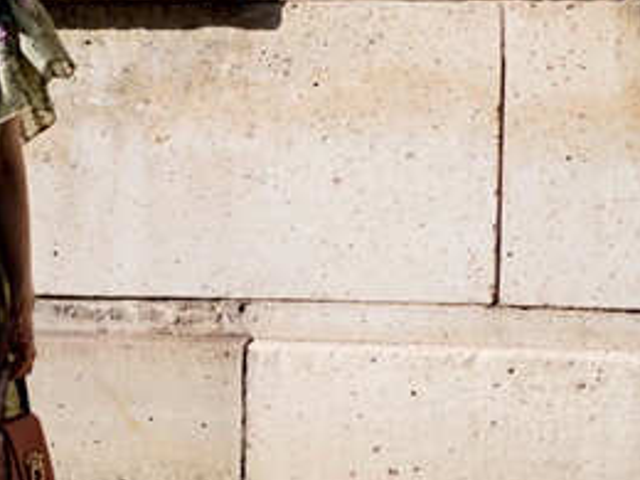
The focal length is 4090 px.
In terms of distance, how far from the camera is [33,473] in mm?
8459

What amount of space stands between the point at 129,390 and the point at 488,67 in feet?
3.95

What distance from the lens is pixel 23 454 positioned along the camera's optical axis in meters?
8.44

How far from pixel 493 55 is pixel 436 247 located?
469 mm

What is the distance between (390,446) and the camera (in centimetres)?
959

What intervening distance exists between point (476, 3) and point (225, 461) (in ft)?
4.11

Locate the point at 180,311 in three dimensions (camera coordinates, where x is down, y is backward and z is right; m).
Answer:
(0.17, -9.98, -0.34)

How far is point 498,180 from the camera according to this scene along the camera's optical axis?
9.56 meters

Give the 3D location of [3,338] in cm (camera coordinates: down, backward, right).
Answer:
(21, -856, -66)

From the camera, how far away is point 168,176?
9995 millimetres

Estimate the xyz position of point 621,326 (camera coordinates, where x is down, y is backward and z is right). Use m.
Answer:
(0.20, -9.41, 0.69)

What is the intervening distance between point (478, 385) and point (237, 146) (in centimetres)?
90

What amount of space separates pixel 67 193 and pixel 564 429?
59.9 inches

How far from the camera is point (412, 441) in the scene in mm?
9560

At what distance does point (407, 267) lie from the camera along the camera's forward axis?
31.7 ft

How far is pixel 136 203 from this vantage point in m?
10.0

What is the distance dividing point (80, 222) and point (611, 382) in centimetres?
154

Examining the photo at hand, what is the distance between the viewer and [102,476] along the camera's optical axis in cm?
998
